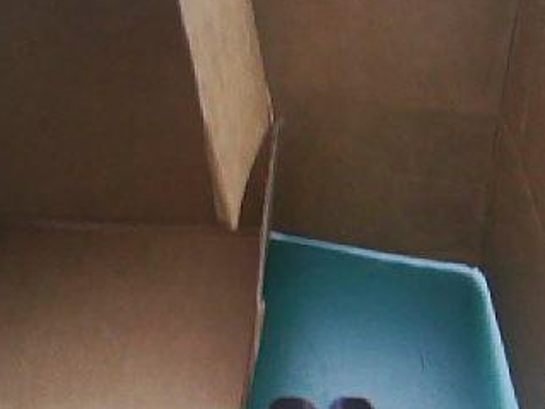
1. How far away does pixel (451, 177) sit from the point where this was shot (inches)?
14.1 in.
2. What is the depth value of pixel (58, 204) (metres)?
0.417 m.
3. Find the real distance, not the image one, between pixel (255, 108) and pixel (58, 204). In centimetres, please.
14.5 cm.
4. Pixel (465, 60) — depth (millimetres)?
313 mm.
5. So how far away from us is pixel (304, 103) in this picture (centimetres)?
34.4 cm.
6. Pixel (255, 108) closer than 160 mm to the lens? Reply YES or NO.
NO.
